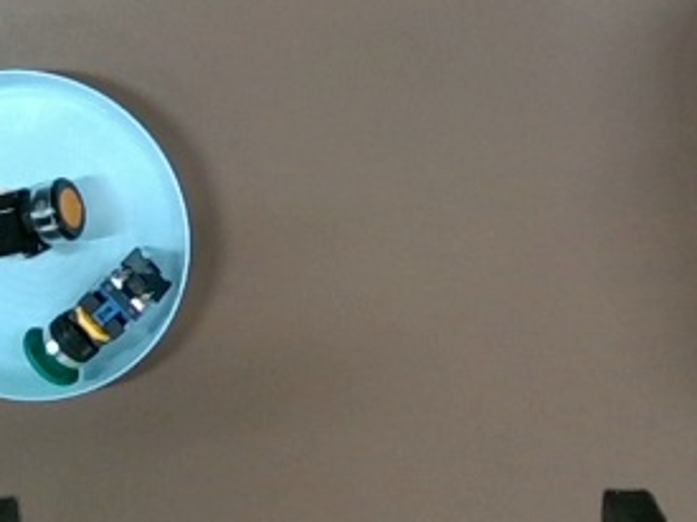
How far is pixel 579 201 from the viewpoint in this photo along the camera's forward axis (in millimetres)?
533

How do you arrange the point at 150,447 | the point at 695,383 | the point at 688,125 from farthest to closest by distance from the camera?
the point at 150,447 > the point at 695,383 > the point at 688,125

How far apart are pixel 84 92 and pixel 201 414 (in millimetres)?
194

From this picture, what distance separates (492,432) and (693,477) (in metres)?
0.12

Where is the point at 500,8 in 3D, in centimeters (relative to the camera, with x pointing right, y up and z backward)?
(8.1, 13.5, -51.2)

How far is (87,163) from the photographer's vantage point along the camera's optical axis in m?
0.55

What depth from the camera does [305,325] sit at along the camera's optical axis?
0.56 metres

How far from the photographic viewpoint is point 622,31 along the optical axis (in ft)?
1.67

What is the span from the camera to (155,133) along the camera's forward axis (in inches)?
21.45

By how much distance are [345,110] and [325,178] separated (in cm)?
4.0

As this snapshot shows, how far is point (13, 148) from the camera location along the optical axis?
0.55 m

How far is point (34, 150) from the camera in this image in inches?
21.68

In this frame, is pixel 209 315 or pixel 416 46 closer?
pixel 416 46

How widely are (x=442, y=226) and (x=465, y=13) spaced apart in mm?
117

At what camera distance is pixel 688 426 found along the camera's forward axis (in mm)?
558

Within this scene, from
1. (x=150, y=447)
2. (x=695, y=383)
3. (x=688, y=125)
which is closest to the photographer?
(x=688, y=125)

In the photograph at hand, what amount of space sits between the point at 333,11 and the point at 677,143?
0.20m

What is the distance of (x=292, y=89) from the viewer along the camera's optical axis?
53.2cm

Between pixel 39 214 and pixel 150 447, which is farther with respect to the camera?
pixel 150 447

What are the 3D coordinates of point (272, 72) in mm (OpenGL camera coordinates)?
(-41, 104, -531)

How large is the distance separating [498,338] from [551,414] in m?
0.05

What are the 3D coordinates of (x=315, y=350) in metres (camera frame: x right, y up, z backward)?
(-0.018, -0.049, -0.567)
